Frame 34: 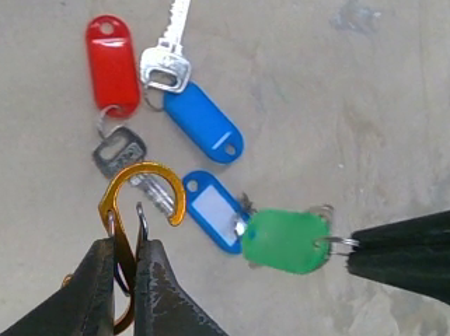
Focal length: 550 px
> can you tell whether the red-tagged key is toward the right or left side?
left
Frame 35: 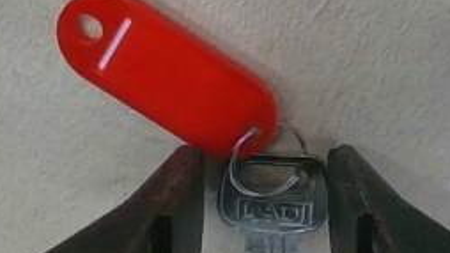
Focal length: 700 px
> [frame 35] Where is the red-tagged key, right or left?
left
